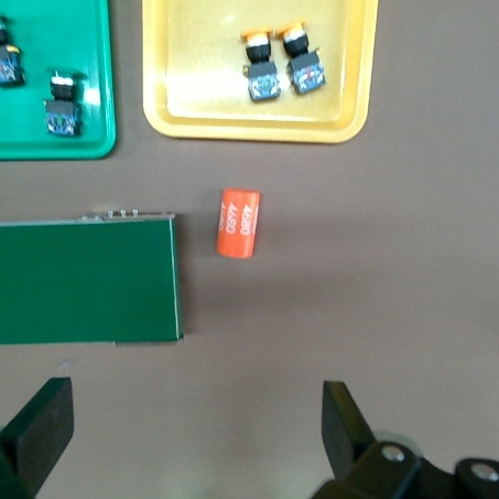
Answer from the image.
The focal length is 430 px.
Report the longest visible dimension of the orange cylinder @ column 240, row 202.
0.085m
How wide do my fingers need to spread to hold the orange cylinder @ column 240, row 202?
0.045m
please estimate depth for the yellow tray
0.505m
